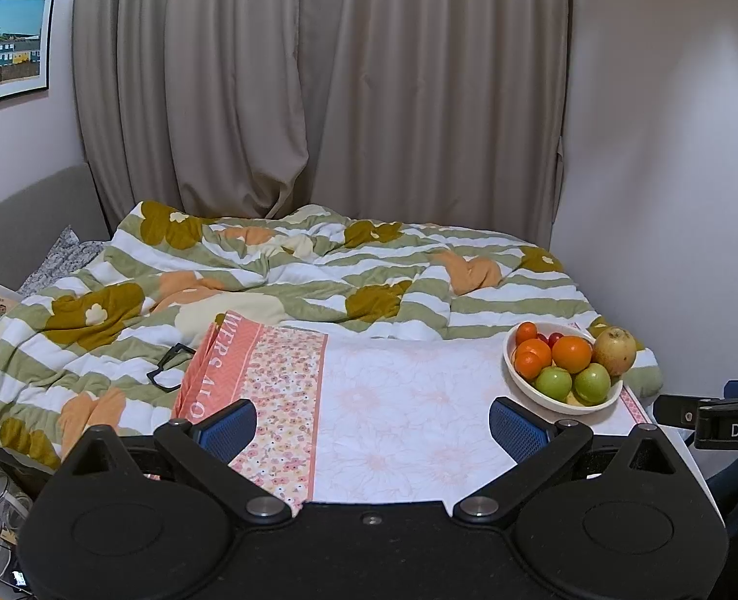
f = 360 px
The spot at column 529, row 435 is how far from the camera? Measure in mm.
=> That's 104 millimeters.
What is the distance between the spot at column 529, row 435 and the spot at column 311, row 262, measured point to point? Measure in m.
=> Close to 1.116 meters.
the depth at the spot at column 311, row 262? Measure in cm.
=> Looks like 118.1 centimeters.
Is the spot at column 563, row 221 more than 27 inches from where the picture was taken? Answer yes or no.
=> yes
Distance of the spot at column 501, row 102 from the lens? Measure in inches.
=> The camera is 52.6 inches from the spot at column 501, row 102.
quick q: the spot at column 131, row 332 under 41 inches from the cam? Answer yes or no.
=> yes
